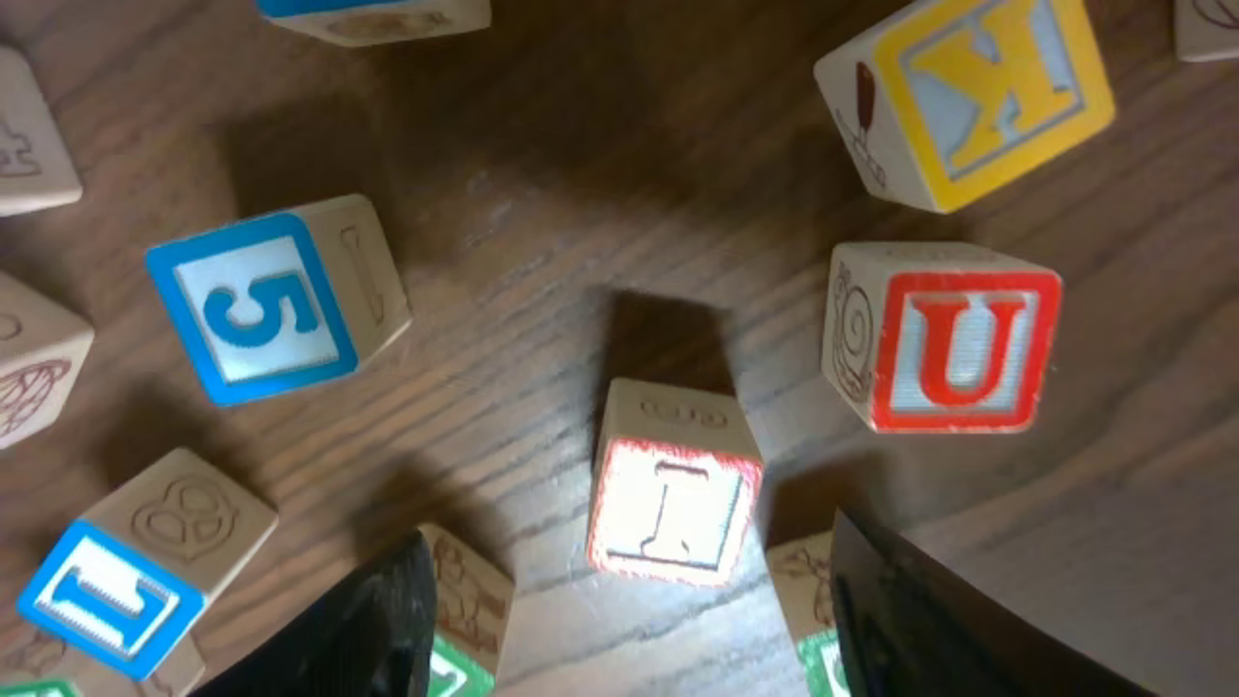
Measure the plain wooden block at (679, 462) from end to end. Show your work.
Actual size: about 4.0 cm
Edge pixels: (660, 578), (691, 390)
Size in the image = sqrt((691 - 660)^2 + (578 - 390)^2) = 191 px
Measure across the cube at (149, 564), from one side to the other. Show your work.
Actual size: about 3.0 cm
Edge pixels: (85, 512), (204, 609)
Size in the image = sqrt((204 - 85)^2 + (609 - 512)^2) = 154 px
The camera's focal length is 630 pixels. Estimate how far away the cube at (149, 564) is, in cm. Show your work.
Depth = focal length * actual size / size in the image = 630 * 3.0 / 154 = 12.3 cm
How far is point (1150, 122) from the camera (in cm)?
12.6
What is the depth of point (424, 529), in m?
0.154
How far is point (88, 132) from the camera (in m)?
0.129
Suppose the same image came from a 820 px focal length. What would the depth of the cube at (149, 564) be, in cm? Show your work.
Depth = focal length * actual size / size in the image = 820 * 3.0 / 154 = 16.0 cm
